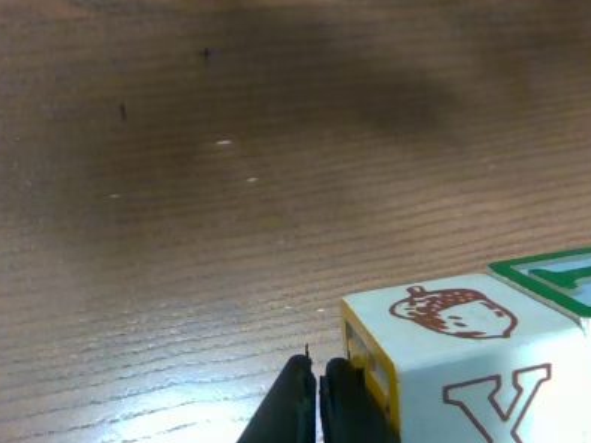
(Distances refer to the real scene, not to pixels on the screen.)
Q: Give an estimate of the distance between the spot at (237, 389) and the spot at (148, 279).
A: I'd say 2.1 inches.
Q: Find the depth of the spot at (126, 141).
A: Approximately 7.1 inches.
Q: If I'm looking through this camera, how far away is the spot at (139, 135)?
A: Around 7.2 inches.
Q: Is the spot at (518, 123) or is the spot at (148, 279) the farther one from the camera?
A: The spot at (518, 123), it's more distant.
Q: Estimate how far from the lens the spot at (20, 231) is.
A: Looks like 6.8 inches.
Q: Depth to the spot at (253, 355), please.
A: Around 7.4 inches.
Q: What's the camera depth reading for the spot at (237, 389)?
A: Maybe 7.4 inches.
